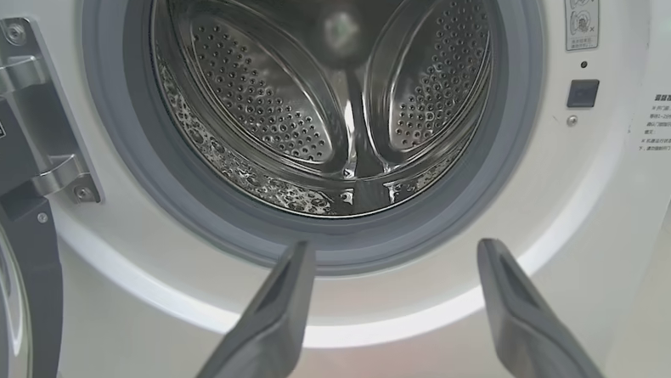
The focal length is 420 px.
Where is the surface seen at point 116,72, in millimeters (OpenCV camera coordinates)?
(-144, -76, 296)

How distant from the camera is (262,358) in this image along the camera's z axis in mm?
76

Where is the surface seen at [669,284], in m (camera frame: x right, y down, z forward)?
(0.644, 0.184, 0.710)

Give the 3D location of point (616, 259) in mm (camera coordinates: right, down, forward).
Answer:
(244, 62, 329)

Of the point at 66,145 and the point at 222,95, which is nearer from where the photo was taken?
the point at 66,145

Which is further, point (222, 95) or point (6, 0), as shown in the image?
point (222, 95)

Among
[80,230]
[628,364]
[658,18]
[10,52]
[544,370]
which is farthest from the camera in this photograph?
[628,364]

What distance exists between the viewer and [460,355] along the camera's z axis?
1.266ft

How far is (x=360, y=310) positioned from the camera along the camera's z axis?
0.384m

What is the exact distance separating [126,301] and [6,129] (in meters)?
0.162

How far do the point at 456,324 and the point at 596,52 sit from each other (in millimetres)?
251

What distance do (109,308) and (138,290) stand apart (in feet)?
0.105

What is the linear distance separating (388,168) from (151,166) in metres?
0.419

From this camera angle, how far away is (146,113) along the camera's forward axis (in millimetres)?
322

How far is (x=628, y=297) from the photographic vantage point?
1.147 feet

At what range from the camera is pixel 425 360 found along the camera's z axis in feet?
1.278

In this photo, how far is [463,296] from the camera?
1.210 ft

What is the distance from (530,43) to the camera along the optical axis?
0.270 m

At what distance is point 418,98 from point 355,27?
0.140 metres

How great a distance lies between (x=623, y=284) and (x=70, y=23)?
47.4 cm

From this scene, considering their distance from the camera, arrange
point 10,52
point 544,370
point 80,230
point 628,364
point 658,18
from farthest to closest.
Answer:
point 628,364, point 80,230, point 10,52, point 658,18, point 544,370

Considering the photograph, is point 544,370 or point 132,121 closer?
point 544,370

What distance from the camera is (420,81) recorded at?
0.621 m
